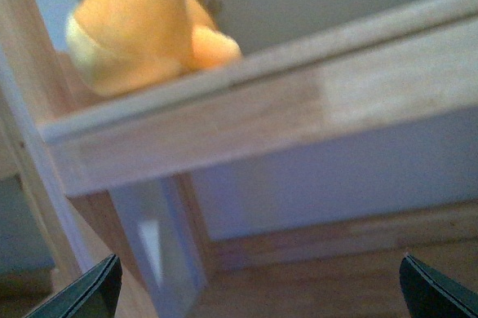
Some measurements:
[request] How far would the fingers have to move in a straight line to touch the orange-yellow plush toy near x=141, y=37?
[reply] 23.2 cm
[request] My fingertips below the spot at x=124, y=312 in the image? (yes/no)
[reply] no
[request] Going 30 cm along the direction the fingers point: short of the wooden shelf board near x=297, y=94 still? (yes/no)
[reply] no
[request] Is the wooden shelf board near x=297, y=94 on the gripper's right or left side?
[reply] right
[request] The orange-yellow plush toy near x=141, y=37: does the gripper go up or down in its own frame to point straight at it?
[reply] up
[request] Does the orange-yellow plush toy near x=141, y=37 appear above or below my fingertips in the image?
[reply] above
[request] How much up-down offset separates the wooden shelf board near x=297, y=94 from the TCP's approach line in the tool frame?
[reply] up 1.6 cm
